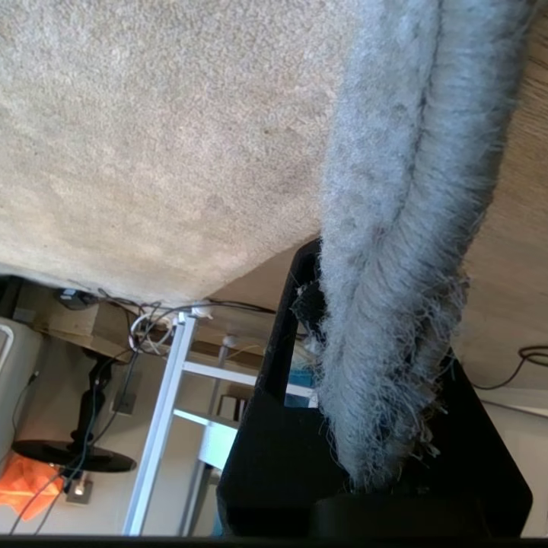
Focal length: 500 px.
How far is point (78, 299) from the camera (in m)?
1.556
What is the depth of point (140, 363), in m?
2.087
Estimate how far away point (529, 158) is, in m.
0.329
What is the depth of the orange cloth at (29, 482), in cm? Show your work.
Actual size ~ 20.3 cm
Endpoints: (13, 508), (43, 463)
Size in the image = sqrt((43 - 13)**2 + (508 - 463)**2) = 54 px
Distance = focal length * actual size / size in the image = 500 * 20.3 / 54 = 188.0 cm
